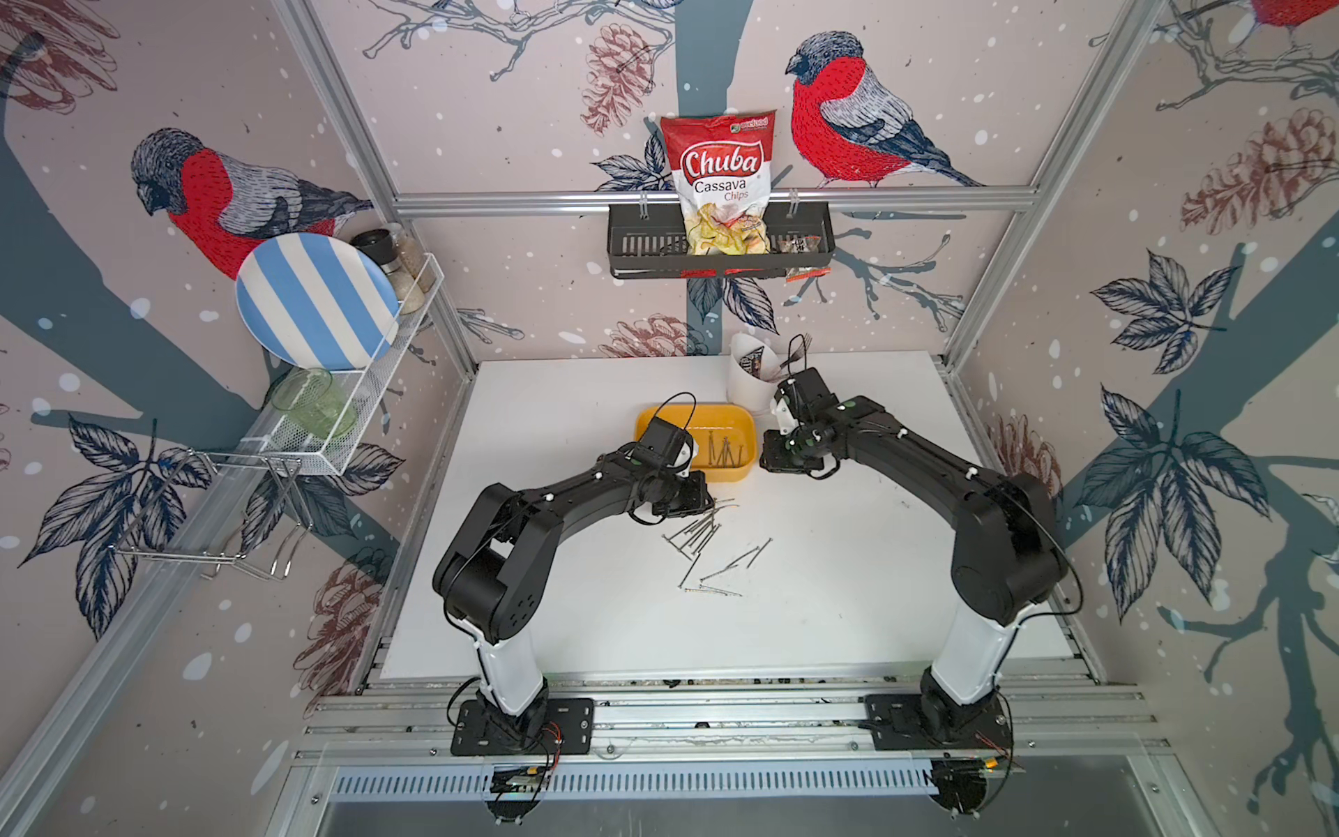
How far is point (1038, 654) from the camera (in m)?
0.824
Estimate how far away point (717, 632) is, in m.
0.843
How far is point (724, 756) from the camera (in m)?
0.731
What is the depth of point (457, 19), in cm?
75.6
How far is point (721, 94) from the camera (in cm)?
84.8
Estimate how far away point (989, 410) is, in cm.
114.7
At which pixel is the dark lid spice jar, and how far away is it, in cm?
(389, 245), 80.1 cm
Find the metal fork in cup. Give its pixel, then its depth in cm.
(800, 349), 107.7 cm
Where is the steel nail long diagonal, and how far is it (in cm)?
(729, 565), 91.2 cm
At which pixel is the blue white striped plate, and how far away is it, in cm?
(317, 300), 74.0 cm
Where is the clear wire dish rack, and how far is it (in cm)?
(245, 507), 67.3 cm
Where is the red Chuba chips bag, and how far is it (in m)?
(721, 162), 0.814 m
